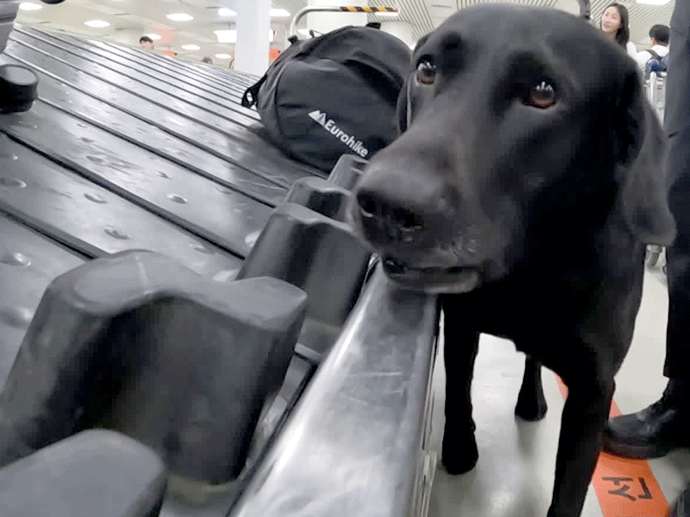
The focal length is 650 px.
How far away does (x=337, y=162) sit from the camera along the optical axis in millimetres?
1762

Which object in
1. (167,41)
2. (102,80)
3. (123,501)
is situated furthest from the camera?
(167,41)

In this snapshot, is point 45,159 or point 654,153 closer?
point 654,153

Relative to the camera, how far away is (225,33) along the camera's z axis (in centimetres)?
2267

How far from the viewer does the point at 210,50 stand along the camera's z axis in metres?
27.0

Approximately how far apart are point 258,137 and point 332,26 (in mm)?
7553

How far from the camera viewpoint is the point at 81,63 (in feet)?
8.64

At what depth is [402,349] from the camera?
61cm

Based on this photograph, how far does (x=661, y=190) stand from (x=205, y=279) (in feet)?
2.36

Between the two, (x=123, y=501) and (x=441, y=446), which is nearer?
(x=123, y=501)

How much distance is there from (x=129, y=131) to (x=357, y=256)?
3.27ft

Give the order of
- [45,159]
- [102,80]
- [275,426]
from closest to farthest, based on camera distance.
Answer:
[275,426]
[45,159]
[102,80]

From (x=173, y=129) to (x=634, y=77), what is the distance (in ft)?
4.32

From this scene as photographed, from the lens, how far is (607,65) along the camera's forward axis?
983 mm

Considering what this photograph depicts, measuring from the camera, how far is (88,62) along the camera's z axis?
2.73 metres

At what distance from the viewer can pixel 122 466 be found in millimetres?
368

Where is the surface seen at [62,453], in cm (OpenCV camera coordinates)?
(-15, 11, 37)

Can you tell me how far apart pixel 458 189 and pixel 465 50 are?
0.29 meters

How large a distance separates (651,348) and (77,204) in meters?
2.08

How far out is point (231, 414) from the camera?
543 millimetres

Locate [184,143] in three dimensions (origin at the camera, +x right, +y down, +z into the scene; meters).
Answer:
(-0.43, -0.31, 1.79)

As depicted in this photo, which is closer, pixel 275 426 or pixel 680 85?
pixel 275 426

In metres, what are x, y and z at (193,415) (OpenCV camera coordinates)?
(-0.12, 0.13, 0.55)
